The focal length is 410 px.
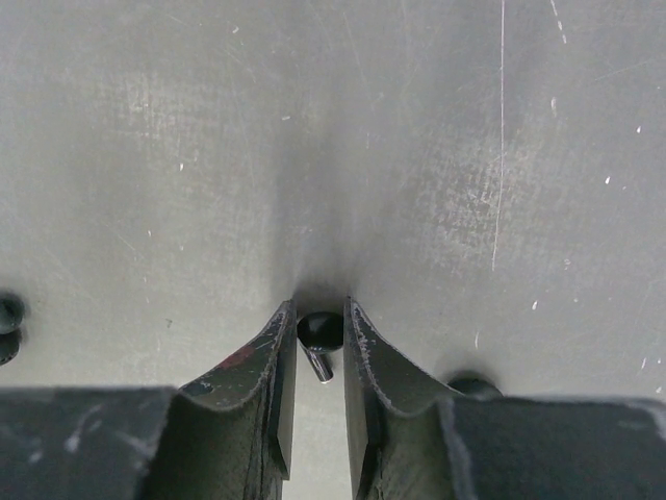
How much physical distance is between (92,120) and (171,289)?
0.06 m

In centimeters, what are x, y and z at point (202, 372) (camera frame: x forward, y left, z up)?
(16.6, 5.3, -4.8)

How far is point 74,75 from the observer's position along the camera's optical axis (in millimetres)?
127

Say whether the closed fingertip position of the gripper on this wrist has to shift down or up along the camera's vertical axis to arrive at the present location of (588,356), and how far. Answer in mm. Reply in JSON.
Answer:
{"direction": "down", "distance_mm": 19}

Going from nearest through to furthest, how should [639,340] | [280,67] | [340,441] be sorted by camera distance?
[280,67]
[639,340]
[340,441]

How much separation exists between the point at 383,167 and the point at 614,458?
11.1 cm

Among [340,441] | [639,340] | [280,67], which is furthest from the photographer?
[340,441]

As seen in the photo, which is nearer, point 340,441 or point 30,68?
point 30,68

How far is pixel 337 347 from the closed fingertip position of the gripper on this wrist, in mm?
16

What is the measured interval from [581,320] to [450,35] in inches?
4.30

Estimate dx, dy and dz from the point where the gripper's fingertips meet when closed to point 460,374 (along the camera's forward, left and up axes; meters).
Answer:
(0.010, -0.054, -0.027)

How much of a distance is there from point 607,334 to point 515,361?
34 millimetres

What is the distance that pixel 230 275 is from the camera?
0.490 ft

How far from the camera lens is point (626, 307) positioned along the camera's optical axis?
0.15 metres

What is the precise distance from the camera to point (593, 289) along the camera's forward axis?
14.4 cm

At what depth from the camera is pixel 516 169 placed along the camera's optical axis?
0.13 meters

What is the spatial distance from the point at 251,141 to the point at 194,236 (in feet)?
0.13

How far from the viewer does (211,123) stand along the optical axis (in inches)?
5.13

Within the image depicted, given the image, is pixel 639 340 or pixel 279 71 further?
pixel 639 340

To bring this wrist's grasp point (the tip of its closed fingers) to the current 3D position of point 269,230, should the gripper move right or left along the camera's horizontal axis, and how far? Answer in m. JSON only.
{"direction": "left", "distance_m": 0.019}

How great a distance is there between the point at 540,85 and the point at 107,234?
0.15 meters

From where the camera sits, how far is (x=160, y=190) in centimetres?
13.9

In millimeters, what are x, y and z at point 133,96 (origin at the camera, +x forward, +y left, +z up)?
(129, 63, 50)

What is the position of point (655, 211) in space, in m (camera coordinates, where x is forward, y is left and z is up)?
(0.133, -0.106, 0.014)

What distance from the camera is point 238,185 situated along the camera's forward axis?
0.14 metres

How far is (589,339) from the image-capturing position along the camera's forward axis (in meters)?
0.15
